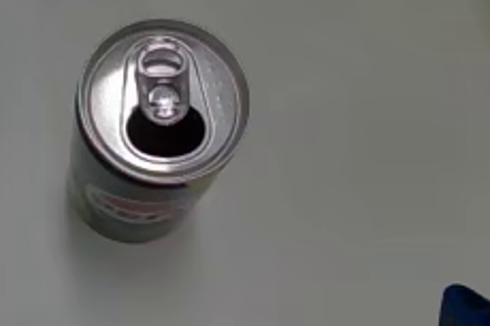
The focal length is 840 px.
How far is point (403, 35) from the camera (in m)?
0.373
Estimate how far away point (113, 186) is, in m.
0.251
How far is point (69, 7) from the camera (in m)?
0.357
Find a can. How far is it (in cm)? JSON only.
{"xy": [152, 122], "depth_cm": 24.1}
